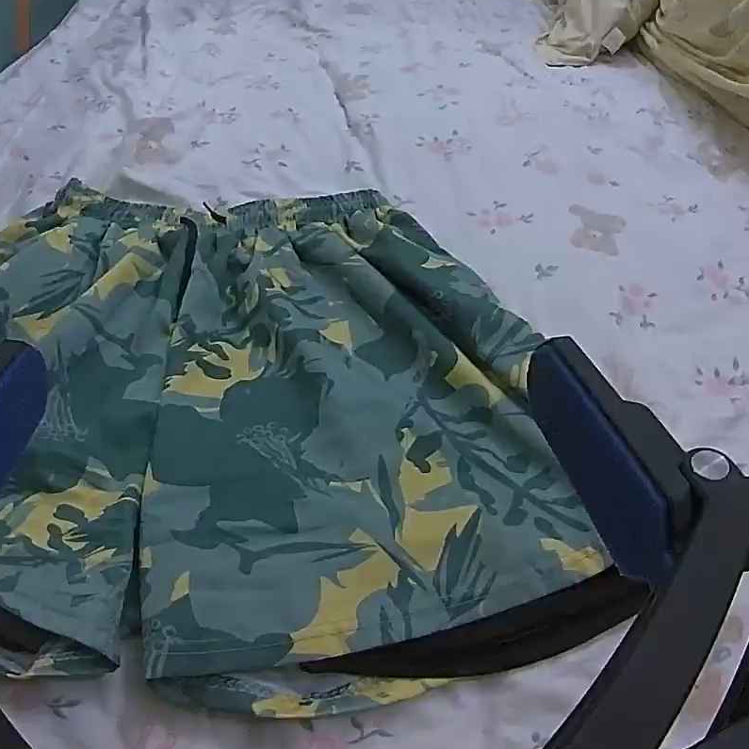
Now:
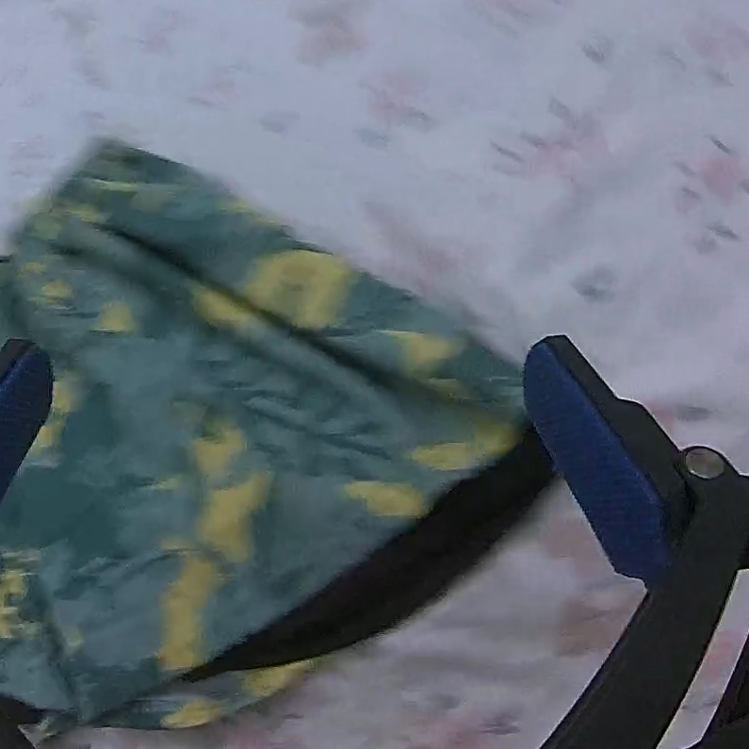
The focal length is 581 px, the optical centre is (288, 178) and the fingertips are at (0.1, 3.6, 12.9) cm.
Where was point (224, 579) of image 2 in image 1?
[401, 583]
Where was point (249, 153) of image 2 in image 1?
[512, 274]
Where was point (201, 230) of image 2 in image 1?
[474, 305]
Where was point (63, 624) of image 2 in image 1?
[162, 565]
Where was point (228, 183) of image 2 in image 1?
[489, 287]
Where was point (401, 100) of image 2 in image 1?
[638, 306]
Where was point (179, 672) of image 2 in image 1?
[307, 657]
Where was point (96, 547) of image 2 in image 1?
[254, 510]
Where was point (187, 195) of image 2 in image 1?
[460, 275]
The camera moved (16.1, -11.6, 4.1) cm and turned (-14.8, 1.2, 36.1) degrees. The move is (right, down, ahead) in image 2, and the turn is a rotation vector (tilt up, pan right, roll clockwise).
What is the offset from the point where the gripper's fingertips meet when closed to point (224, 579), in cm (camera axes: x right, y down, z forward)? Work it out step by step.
In image 1: (401, 583)
Lens distortion: too large to triangulate
Estimated depth ≈ 22.3 cm
Right of the camera ≈ -3.0 cm
Down from the camera ≈ 18.7 cm
Offset = (right, down, depth) - fingertips = (-3.0, 18.7, 22.3) - (0.1, 3.6, 12.9) = (-3.1, 15.1, 9.4) cm
Between the fingers? no
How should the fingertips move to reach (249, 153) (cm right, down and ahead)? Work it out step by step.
In image 1: (512, 274)
Lens distortion: too large to triangulate
Estimated depth ≈ 34.6 cm
Right of the camera = (x - centre x) · depth / focal length = (249 - 288) · 34.6 / 581 = -2.3 cm
Down from the camera = (y - centre y) · depth / focal length = (153 - 178) · 34.6 / 581 = -1.5 cm
Offset = (right, down, depth) - fingertips = (-2.3, -1.5, 34.6) - (0.1, 3.6, 12.9) = (-2.4, -5.1, 21.7) cm
Between the fingers? no
